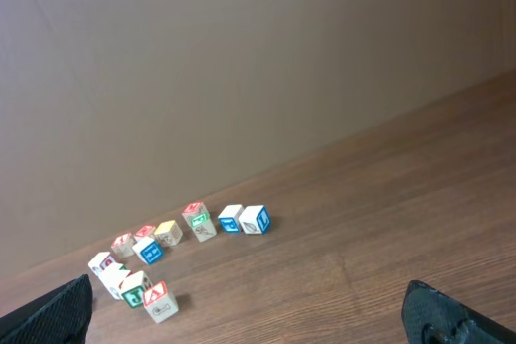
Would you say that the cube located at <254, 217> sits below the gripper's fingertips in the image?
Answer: No.
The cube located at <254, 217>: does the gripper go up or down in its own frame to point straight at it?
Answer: To aim directly at the cube located at <254, 217>, the end effector must shift, in its own frame, down.
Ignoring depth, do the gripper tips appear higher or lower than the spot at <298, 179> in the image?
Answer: The gripper tips are lower in the image.
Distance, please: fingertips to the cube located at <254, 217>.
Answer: The distance from the fingertips to the cube located at <254, 217> is 35.0 centimetres.
